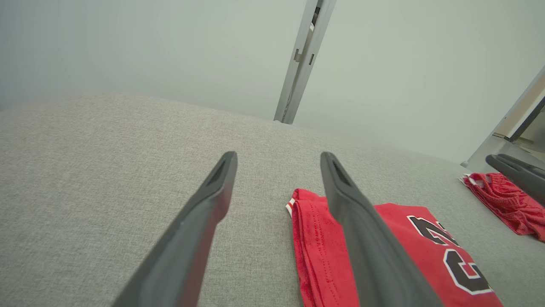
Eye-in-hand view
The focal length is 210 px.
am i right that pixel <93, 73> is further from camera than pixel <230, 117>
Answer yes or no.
Yes
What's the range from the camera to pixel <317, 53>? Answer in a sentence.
The camera is 68.1 centimeters from pixel <317, 53>.
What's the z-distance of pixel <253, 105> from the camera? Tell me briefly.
Estimated at 74.6 centimeters.
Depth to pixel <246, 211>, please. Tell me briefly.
Roughly 23.7 centimeters from the viewpoint.
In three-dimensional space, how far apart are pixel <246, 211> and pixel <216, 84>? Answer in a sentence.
My estimate is 55.7 centimeters.
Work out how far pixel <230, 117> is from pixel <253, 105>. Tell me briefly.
Around 32.5 centimeters.
